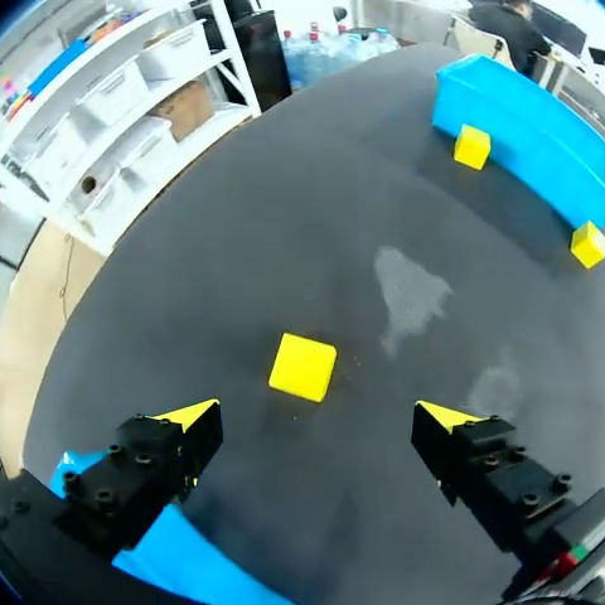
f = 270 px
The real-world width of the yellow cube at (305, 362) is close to 0.032 m.
